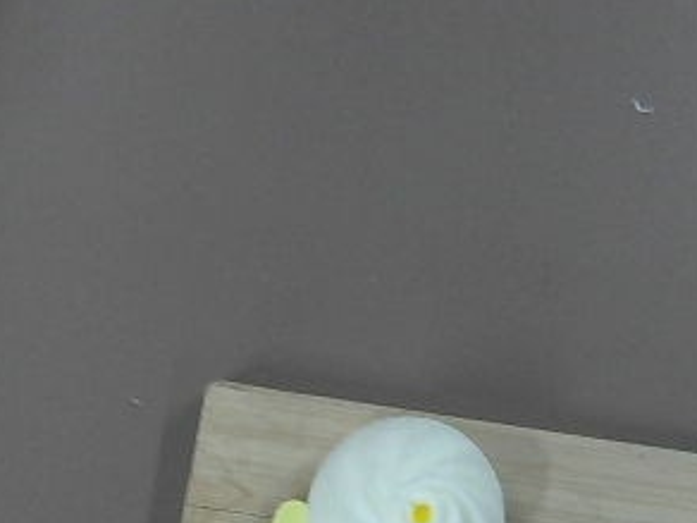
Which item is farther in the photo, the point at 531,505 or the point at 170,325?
the point at 170,325

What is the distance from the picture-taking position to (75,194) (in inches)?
14.79

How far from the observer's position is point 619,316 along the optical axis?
376mm

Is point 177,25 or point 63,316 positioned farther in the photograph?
point 177,25

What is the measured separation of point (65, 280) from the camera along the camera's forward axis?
36.9cm

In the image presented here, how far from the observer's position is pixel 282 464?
343 mm

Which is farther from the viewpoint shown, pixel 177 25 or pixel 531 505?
pixel 177 25

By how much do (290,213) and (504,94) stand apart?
0.09 meters

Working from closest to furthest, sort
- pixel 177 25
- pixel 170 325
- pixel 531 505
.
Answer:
1. pixel 531 505
2. pixel 170 325
3. pixel 177 25

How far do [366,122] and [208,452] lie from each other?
125 mm

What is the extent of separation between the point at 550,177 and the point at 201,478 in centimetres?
15.6

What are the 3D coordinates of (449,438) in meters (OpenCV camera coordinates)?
(0.030, 0.052, 0.321)

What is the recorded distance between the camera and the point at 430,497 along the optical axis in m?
0.31

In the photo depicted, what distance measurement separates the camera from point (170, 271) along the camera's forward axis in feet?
1.22

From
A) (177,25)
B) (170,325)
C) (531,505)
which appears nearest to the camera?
(531,505)

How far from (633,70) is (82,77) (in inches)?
7.47

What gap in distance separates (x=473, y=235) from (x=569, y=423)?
0.07 metres

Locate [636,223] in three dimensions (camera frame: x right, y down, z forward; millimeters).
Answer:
(99, -13, 384)

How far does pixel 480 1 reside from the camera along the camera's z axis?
39.9 cm

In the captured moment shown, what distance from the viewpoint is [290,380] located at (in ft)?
1.20

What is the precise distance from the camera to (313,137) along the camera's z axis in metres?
0.39

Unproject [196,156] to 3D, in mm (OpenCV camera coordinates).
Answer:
(-51, -35, 381)

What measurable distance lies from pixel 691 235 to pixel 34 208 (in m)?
0.22
